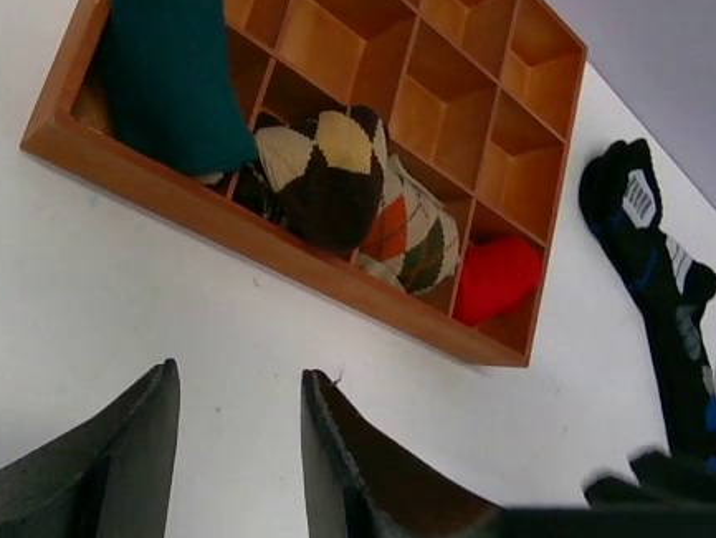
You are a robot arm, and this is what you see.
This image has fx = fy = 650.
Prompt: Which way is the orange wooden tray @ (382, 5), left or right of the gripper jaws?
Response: Right

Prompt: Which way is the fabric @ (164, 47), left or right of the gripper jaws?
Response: Left

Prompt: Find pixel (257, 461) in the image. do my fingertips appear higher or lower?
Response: Higher

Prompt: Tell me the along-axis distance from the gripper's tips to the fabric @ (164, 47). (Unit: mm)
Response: 175 mm

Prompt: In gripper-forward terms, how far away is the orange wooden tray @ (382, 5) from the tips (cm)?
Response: 31.4 cm

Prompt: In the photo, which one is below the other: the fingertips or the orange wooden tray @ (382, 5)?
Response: The fingertips

